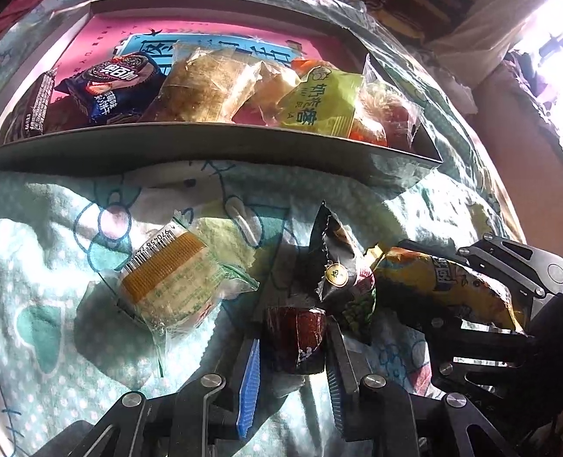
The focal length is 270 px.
Input: Estimate the distance between the camera and pixel (369, 426). In cm, please.
Output: 5.7 centimeters
Input: What distance is there between pixel (332, 102) and pixel (258, 77)? In cm, please.
Output: 4.7 centimeters
Input: How far off is pixel (77, 213) from whoever took this picture? In cm, please.
Output: 9.3 centimeters
Input: Has pixel (332, 102) got more than 40 centimeters of space between it and the camera? Reply YES or NO.
Output: NO
Input: Quick one: depth of pixel (258, 77)? In cm, please.
Output: 13.1 centimeters
Input: Are the camera and pixel (89, 268) less than 20 centimeters apart? Reply YES or NO.
Output: YES
Input: Distance of pixel (272, 134) from camera < 26 centimeters? Reply YES or NO.
Output: YES
Input: what depth is pixel (343, 428) at
In cm, please.
Output: 5.8 centimeters
